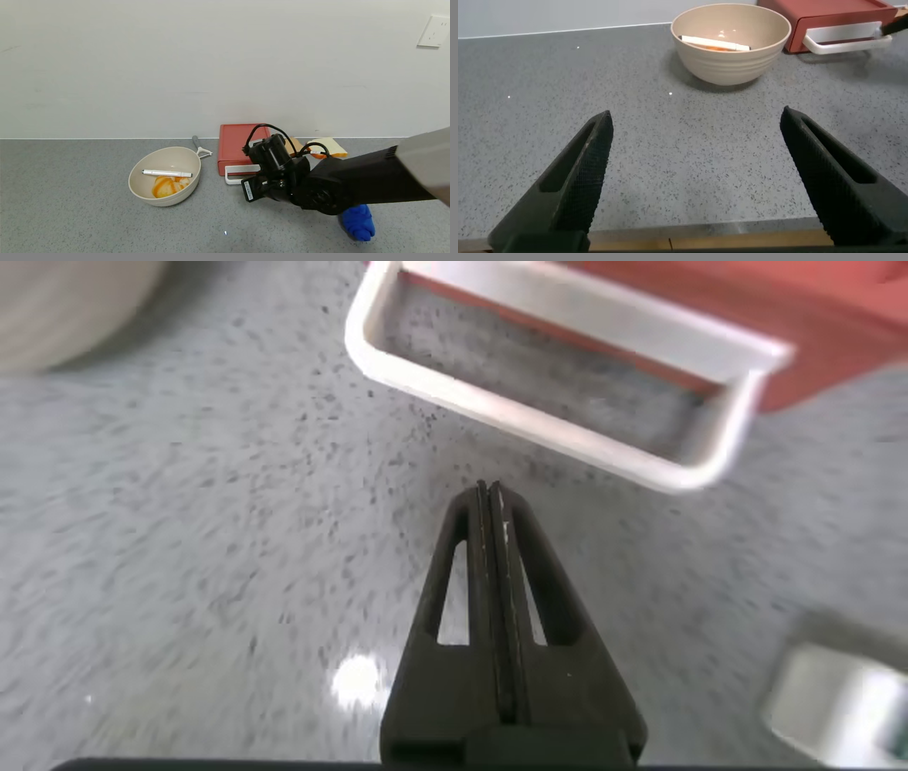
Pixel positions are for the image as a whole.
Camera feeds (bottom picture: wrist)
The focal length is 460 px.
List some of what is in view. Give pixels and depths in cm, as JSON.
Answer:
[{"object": "drawer", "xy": [795, 325], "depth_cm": 14.0}]

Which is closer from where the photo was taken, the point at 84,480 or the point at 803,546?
the point at 803,546

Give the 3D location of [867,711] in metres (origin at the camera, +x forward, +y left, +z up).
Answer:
(0.156, -0.142, -0.065)

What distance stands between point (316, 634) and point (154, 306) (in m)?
0.180

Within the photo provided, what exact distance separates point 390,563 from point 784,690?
0.574 ft

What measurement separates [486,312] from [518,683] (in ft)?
0.617

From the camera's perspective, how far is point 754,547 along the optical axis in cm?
20.1

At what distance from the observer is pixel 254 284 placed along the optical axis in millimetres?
223

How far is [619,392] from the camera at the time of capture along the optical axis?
20.9cm

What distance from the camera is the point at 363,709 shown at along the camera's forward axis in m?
0.207

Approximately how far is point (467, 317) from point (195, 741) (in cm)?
23.4

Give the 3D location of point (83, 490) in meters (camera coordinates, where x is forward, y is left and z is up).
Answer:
(0.222, 0.179, 0.015)

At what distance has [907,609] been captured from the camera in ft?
0.639

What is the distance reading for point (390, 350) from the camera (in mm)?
216

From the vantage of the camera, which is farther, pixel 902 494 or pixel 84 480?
pixel 84 480

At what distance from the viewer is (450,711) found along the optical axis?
0.071m

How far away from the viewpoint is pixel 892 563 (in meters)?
0.196
